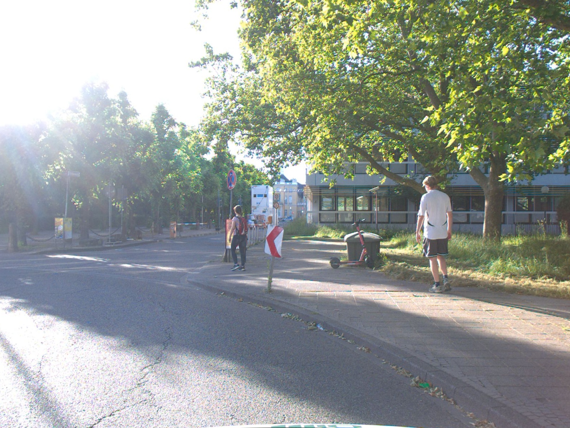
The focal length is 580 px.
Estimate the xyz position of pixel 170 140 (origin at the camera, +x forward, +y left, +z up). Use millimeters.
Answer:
(45777, 9127, 5580)

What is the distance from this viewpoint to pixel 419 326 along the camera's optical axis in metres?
7.07

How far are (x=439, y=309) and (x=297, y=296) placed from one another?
7.81 ft

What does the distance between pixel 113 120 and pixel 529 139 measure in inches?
1185

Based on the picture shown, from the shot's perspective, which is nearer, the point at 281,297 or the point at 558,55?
the point at 558,55

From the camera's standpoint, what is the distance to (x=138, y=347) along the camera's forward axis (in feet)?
21.7

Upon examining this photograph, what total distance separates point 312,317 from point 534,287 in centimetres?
459

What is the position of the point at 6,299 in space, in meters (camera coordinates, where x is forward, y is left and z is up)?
(10.36, 5.01, -1.47)

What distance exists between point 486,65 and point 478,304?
3.78 m

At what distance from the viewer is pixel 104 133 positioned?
31.7 metres

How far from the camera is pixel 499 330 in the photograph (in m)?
6.85

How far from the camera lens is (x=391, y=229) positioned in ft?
123

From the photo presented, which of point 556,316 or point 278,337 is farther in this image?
point 556,316

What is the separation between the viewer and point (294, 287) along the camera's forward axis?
420 inches

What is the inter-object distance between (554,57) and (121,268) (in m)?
12.4

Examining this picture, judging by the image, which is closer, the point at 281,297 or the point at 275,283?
the point at 281,297

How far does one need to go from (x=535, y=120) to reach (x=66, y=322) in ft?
23.1

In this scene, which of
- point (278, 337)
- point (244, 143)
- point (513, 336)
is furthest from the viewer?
point (244, 143)

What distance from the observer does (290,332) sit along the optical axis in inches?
283

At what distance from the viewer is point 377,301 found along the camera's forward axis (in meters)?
8.97

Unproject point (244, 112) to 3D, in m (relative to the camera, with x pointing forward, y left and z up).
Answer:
(27.45, 1.92, 4.61)

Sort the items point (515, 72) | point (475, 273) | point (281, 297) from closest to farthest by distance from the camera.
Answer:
point (515, 72) → point (281, 297) → point (475, 273)

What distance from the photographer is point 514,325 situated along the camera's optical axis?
715cm
